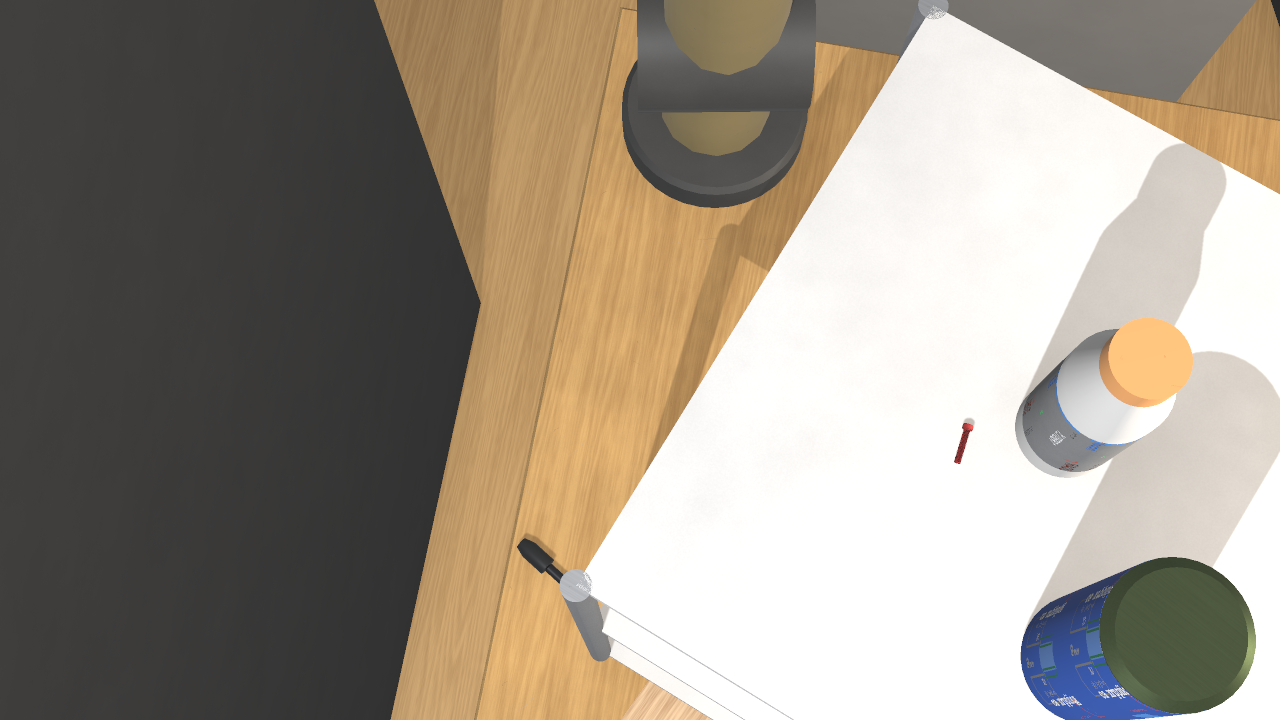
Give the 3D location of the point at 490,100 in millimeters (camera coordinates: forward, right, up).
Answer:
(2188, -194, 336)

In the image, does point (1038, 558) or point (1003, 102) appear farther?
point (1003, 102)

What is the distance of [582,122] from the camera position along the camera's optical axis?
7.155ft

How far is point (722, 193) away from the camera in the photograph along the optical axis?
1130mm

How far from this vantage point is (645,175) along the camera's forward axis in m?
1.16

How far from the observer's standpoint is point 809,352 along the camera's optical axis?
2.407ft

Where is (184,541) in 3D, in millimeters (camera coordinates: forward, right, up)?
(1055, -284, -113)

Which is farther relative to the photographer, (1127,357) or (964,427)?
(964,427)

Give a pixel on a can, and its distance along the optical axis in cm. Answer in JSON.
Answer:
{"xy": [1141, 644], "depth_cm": 57.1}

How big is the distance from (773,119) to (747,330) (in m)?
0.43

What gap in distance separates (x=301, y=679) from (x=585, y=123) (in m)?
0.95

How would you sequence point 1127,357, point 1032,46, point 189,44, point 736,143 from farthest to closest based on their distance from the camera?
point 1032,46, point 736,143, point 189,44, point 1127,357

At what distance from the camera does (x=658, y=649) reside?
89.2cm

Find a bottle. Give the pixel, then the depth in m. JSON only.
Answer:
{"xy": [1103, 397], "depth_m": 0.619}

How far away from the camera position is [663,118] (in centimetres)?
113.7

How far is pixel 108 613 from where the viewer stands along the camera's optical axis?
3.076 ft

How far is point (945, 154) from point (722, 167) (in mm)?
386

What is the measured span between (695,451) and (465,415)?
138.7cm

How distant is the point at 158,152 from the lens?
2.906 feet
